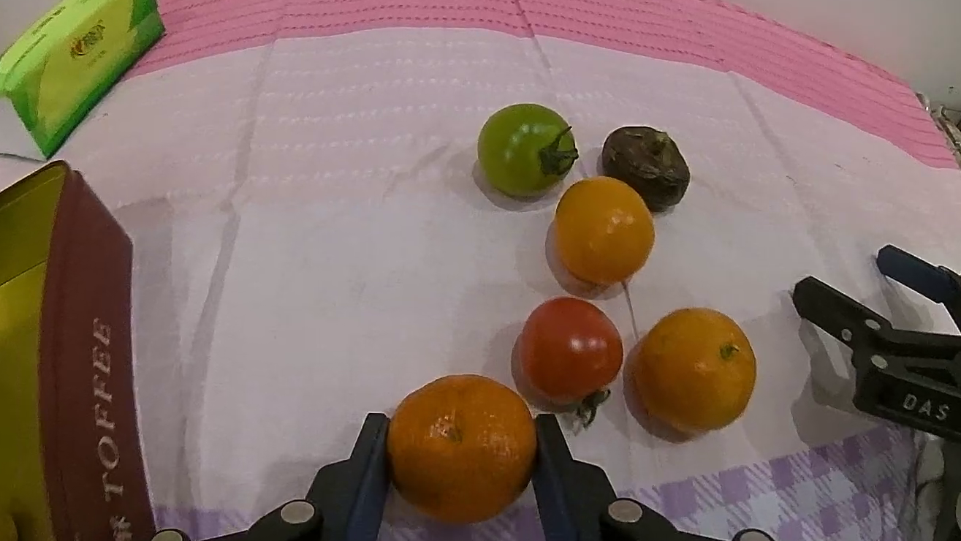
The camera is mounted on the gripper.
Would the red tomato near x=568, y=346 go between two walls 2 centimeters apart?
A) Yes
B) No
B

Which is further into the scene, the red tomato near x=568, y=346 or the green tomato near x=528, y=152?
A) the red tomato
B) the green tomato
B

Could you estimate how far the dark brown fruit near x=645, y=159 is from the camera?
A) 25 centimeters
B) 16 centimeters
B

